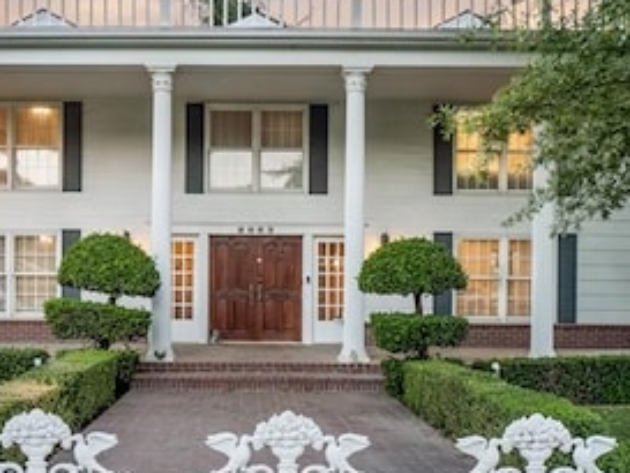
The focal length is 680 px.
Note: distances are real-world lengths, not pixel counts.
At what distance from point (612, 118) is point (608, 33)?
74 cm

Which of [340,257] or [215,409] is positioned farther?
[340,257]

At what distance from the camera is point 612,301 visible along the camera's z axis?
13.5m

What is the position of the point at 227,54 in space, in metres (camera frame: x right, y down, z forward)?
(-1.41, -2.79, 10.85)

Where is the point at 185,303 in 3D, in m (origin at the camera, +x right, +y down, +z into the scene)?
(-2.51, 1.31, 12.81)

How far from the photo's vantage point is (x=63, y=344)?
40.8ft

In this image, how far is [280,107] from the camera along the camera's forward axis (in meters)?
13.3

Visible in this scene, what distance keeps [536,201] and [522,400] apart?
2.55 m

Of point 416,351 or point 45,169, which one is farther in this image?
point 45,169

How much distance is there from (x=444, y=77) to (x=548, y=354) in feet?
16.1

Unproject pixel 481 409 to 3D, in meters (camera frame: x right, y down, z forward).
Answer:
(1.43, 1.53, 5.94)

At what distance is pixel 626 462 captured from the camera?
370cm

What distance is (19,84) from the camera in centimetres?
1221

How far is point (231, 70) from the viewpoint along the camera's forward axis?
11.3 m

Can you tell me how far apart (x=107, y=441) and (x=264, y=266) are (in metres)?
10.4

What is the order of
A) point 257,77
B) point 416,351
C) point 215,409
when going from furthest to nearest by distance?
point 257,77 → point 416,351 → point 215,409

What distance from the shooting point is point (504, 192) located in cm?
1349

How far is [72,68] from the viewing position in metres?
10.9

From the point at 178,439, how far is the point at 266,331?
251 inches

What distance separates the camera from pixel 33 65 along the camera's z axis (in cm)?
1083

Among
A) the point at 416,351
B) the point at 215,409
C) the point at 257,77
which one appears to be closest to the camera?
the point at 215,409

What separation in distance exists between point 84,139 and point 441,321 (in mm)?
7679

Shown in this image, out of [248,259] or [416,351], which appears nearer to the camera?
[416,351]
